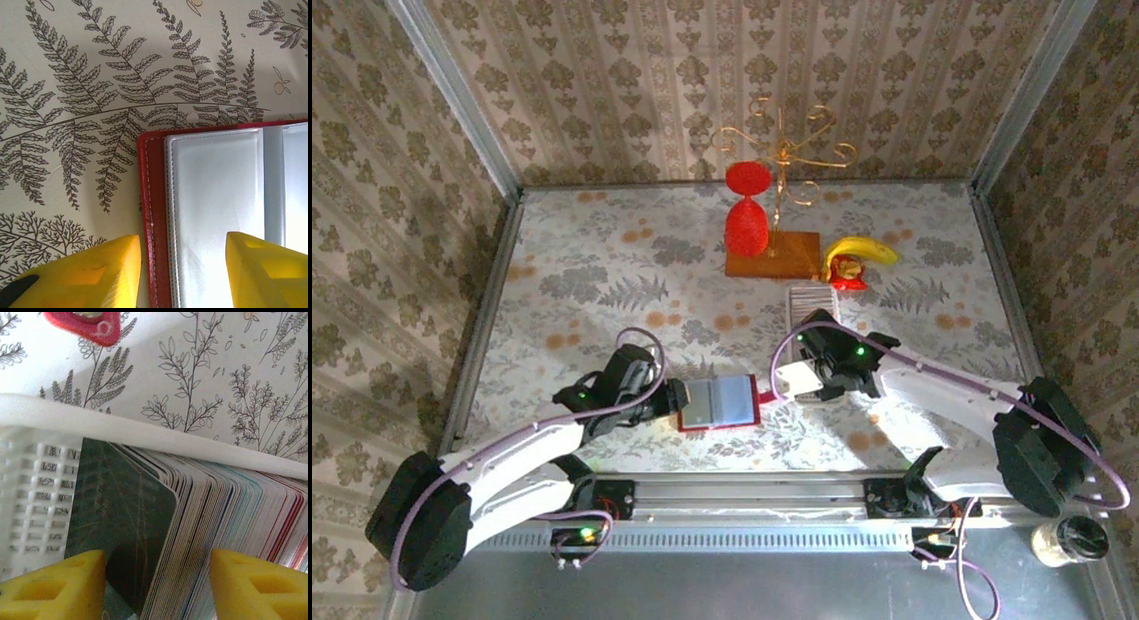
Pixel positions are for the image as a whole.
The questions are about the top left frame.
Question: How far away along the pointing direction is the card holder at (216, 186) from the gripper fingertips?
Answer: 3.3 cm

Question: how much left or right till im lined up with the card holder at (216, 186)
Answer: right 1.6 cm

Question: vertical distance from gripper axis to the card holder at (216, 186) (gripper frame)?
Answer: up 0.5 cm

